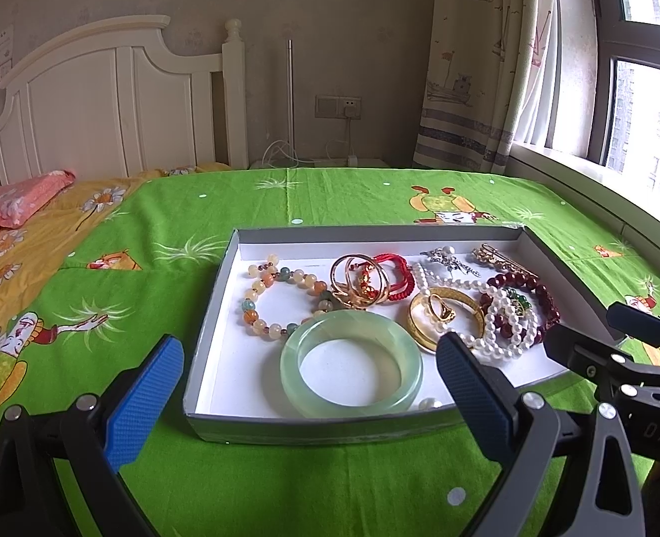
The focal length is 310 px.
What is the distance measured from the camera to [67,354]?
15.8 cm

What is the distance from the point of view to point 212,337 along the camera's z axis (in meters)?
0.170

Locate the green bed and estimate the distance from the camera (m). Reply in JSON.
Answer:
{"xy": [312, 496], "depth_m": 0.114}

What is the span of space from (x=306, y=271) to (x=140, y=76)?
1.148m

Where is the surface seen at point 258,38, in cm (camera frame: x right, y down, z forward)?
(-24.6, -82.3, 86.2)

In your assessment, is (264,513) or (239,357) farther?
(239,357)

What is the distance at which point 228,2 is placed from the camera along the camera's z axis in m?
0.762

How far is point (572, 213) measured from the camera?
1.354 ft

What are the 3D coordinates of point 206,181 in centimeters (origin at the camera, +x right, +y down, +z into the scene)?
(-19.9, -14.0, 45.5)

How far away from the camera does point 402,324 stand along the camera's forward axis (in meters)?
0.207

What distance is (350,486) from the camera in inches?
4.70

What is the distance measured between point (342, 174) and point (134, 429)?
1.535ft

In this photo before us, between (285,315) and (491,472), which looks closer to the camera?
(491,472)

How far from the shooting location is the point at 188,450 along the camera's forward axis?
0.126m

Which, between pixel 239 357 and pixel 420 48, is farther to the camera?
pixel 420 48

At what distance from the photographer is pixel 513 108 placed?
0.560 metres

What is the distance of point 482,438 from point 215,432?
0.114 meters

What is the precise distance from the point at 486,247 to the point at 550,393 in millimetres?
160
